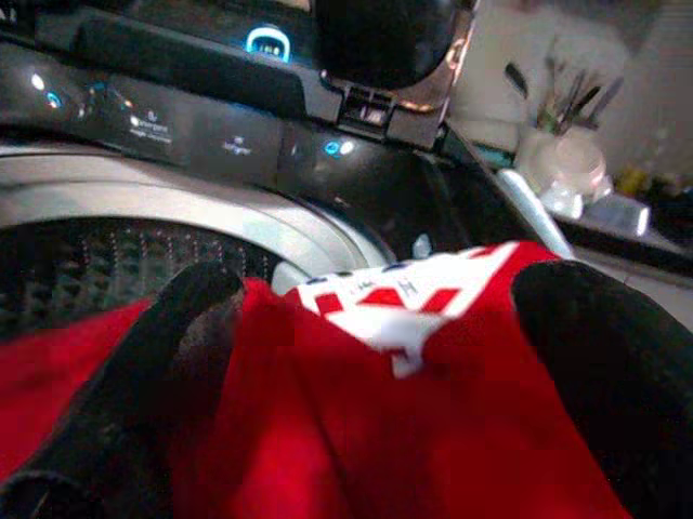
The range from the camera to the point at (512,28) is 94.8 cm.
From the lens, the point at (532,118) is about 102.6 cm away.
The point at (51,140) sits 43.8 cm from the camera.
Of the point at (170,309) and the point at (565,103), nearest the camera position is the point at (170,309).
In camera coordinates, the point at (314,105) has a depth of 42.2 cm.
In camera coordinates, the point at (389,93) has a depth of 41.1 cm.
The 3D distance between the point at (512,28) and the point at (565,103) comes to 21.2 cm.
